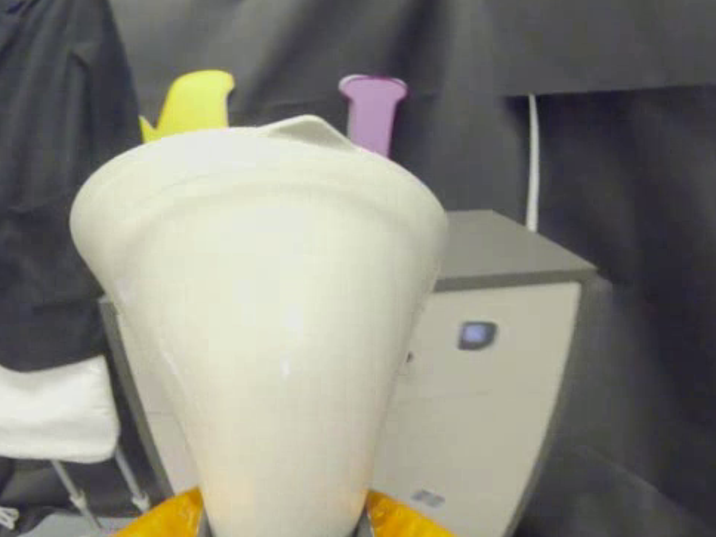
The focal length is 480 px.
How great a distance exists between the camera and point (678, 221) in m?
0.700

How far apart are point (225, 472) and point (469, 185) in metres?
1.007

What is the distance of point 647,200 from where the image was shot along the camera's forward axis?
75.5 cm

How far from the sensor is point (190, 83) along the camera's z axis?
34.98 inches

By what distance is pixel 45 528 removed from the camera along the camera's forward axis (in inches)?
41.69

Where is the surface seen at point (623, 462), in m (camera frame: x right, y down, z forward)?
(0.626, 0.482, 0.873)

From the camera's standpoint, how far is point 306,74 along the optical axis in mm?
922

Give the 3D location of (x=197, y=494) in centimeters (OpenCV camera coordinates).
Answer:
(-4.6, 7.7, 12.0)

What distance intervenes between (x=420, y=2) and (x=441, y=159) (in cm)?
42.2

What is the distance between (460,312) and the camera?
0.502 metres

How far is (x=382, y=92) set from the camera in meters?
0.957

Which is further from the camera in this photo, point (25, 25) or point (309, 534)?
point (25, 25)

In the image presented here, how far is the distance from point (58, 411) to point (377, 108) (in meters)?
0.886

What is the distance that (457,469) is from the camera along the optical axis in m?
0.580

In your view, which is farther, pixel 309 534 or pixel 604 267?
pixel 604 267

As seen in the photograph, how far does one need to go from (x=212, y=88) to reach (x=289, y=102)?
0.166m

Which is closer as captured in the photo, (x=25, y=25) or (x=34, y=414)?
(x=25, y=25)
